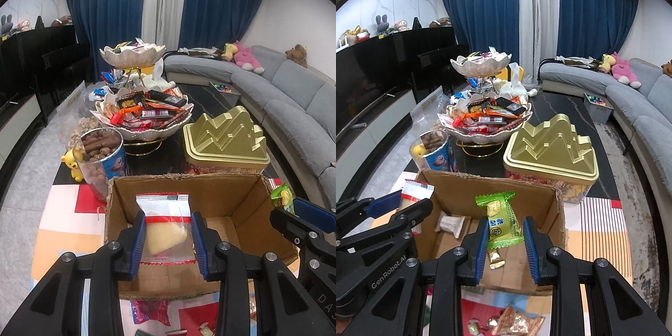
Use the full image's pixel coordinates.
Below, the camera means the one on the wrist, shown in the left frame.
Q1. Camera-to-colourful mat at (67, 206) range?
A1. 316 millimeters, roughly.

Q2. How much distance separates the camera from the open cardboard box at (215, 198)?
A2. Close to 255 millimeters.

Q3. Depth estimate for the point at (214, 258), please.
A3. That's 69 millimeters.

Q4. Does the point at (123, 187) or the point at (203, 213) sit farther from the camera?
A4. The point at (203, 213), by depth.

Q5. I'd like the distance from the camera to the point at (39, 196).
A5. It's about 746 millimeters away.

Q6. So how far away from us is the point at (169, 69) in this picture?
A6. The camera is 1502 millimeters from the point at (169, 69).

